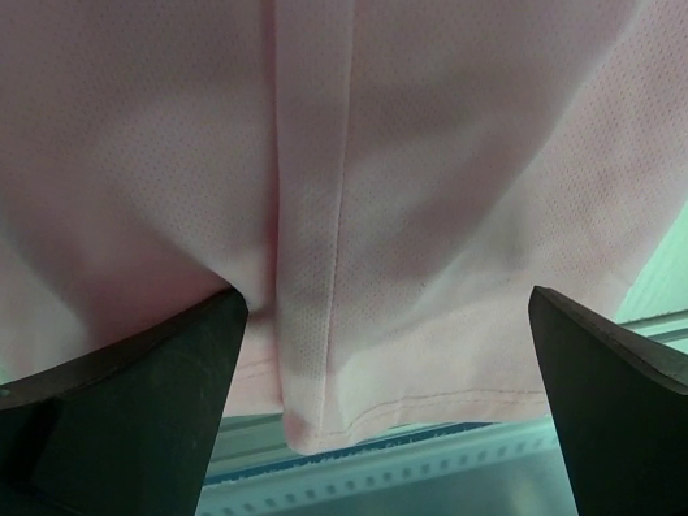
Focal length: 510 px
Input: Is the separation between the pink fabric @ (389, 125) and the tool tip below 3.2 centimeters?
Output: no
